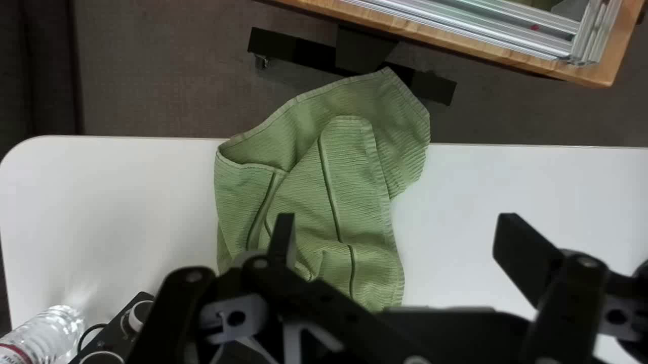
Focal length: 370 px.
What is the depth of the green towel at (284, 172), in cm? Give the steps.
Real span: about 23.0 cm
Edges: (215, 160), (399, 192)
Span in pixels = sqrt((399 - 215)^2 + (192 - 160)^2) = 187 px
Depth = focal length * real span / span in pixels = 370 * 23.0 / 187 = 45.5 cm
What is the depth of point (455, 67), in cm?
120.8
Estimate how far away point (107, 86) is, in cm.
127.8
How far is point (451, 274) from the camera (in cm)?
50.7
